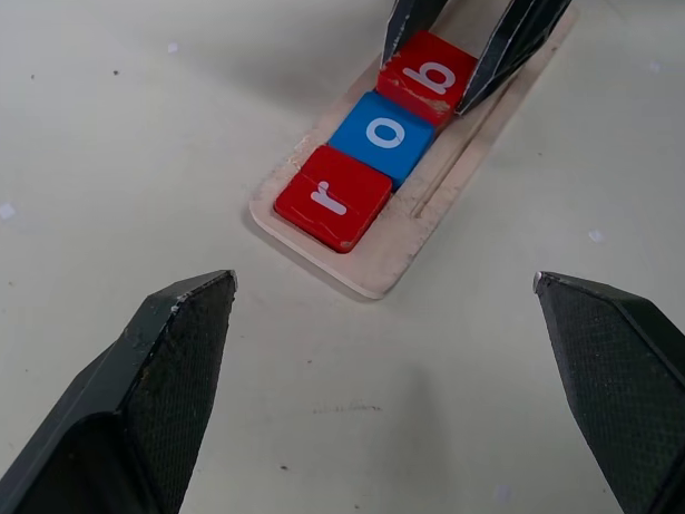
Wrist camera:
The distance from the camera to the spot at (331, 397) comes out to 5.2 inches.
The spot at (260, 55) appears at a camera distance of 7.3 inches.
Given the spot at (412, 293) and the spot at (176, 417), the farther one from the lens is the spot at (412, 293).
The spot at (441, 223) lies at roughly 6.1 inches from the camera.
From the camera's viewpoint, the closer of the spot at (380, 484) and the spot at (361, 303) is the spot at (380, 484).
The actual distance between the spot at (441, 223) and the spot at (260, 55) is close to 4.2 inches.
